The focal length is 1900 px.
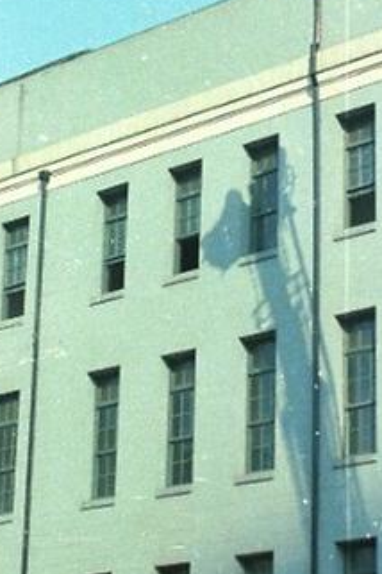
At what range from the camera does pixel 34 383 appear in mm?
39053

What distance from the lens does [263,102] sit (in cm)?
3578

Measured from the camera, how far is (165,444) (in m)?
36.0

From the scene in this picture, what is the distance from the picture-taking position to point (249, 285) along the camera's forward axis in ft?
115

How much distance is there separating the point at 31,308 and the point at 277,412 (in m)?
7.86

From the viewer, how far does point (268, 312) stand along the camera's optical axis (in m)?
34.6

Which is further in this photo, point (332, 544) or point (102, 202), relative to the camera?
point (102, 202)

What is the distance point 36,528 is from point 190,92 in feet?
30.1

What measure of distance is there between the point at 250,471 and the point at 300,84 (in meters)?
7.14

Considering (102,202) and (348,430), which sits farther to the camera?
(102,202)

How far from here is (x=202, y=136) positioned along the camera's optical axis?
37045 millimetres

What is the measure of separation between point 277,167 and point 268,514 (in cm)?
654

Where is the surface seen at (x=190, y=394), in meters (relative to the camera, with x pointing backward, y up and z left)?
(-36.02, -2.03, 0.02)

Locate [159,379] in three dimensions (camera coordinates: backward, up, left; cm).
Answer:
(-3634, -177, 60)

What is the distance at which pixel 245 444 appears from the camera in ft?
113

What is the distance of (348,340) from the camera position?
109 ft

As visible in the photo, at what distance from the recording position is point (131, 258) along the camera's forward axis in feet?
124

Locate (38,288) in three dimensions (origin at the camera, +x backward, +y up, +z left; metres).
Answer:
(-39.71, -0.04, 3.18)

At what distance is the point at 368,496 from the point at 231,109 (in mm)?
8563

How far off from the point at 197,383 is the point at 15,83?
10.0m
